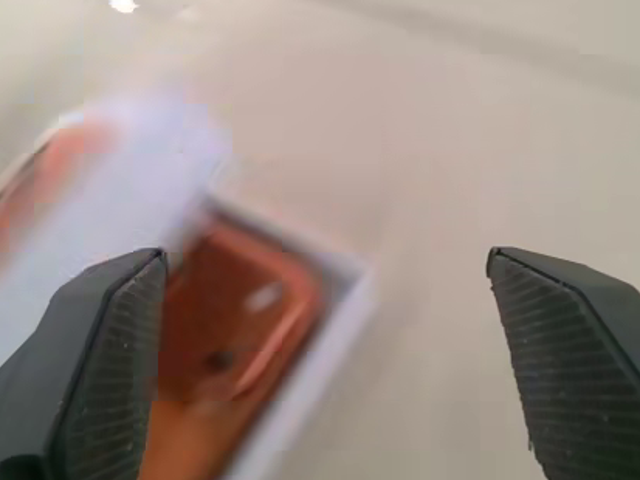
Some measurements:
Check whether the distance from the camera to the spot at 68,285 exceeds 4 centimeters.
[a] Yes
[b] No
a
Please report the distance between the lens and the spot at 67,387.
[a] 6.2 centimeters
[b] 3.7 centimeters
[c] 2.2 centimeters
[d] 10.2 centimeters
a
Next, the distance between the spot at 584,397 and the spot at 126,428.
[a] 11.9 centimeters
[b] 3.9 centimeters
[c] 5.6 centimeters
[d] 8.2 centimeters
c
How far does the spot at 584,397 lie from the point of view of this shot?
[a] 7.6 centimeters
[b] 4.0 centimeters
a
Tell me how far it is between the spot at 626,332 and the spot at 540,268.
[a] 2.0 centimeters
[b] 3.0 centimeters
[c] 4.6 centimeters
a
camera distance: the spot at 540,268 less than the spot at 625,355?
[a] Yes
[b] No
b
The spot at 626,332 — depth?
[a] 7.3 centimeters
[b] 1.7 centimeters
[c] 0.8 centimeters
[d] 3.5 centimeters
a
